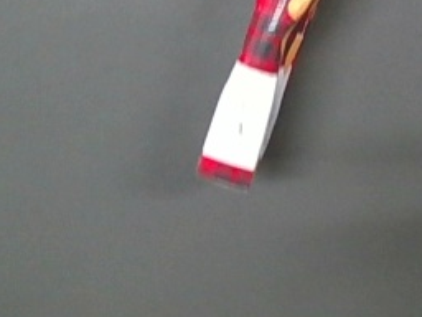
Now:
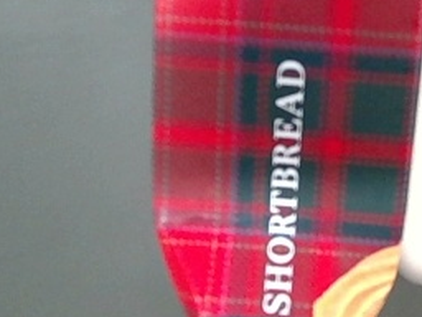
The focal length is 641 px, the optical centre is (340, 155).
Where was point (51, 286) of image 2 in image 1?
[381, 24]
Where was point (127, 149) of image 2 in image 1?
out of view
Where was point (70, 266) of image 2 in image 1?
[395, 6]
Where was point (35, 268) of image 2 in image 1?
[369, 9]
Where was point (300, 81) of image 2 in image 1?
out of view
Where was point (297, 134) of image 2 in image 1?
out of view
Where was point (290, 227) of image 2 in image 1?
out of view
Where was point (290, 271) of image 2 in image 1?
out of view
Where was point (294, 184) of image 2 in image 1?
out of view
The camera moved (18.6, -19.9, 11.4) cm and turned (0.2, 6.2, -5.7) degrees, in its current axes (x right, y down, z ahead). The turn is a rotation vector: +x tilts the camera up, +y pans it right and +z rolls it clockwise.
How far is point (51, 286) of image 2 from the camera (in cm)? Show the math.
In image 1: (381, 24)
Lens distortion: small
Corrected for the turn = (381, 24) rotated by (-0.2, -6.2, 5.7) degrees = (324, 28)
Disparity in x = 324 − 51 = 273 px
Pixels from centre = 324 − 340 = -16 px
Depth = (focal length × move right − pixels from centre × move ahead) / disparity = (641 × 18.6 − (-16) × 11.4) / 273 = (11922.6 − (-182.4)) / 273 = 12105 / 273 = 44.3 cm
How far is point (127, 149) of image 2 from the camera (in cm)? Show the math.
In image 1: out of view, so can't triangulate
Depth ≈ 42.1 cm
